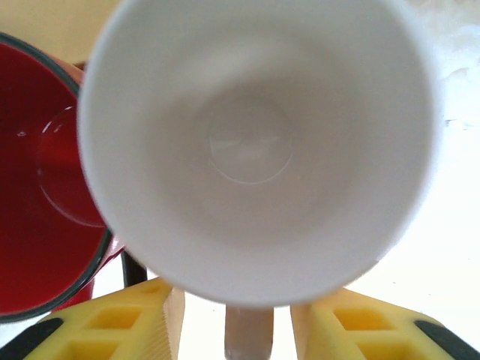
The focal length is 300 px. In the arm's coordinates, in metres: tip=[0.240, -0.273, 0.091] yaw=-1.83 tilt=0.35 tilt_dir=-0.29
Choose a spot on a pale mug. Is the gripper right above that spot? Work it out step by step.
Pale mug: pixel (255, 142)
Spot straight below the gripper: (236, 226)
Gap right in the picture ~ 0.010 m
Gap up in the picture ~ 0.048 m
Picture right, in the arm's axes = (cos(yaw), sin(yaw)) = (cos(-1.83), sin(-1.83)) = (-0.256, -0.967)
Picture up, in the arm's axes = (-sin(yaw), cos(yaw)) = (0.967, -0.256)
Move = gap right * picture right + gap up * picture up = 0.010 * (-0.256, -0.967) + 0.048 * (0.967, -0.256) = (0.044, -0.022) m
Goal = tip + move = (0.240, -0.273) + (0.044, -0.022) = (0.284, -0.295) m
Length of the move = sqrt(0.044**2 + (-0.022)**2) = 0.049 m
Lined up (within 0.02 m)? 0.049 >= 0.02, so no
